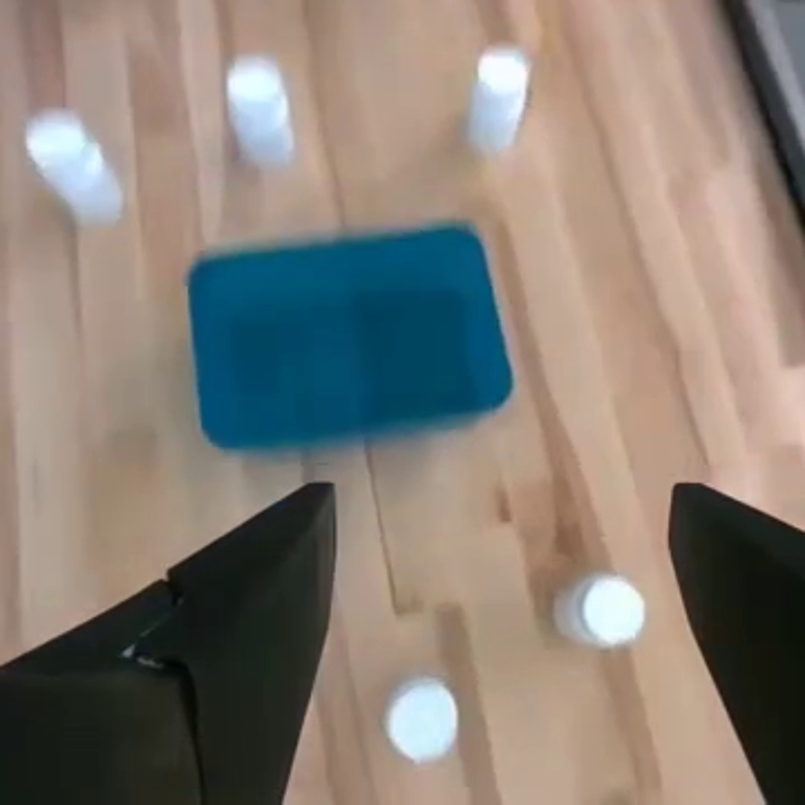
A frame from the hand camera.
Query: How far are you from the basket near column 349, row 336? Measure from the fingertips. Answer in cm. No need to be exact.
Result: I estimate 40 cm.
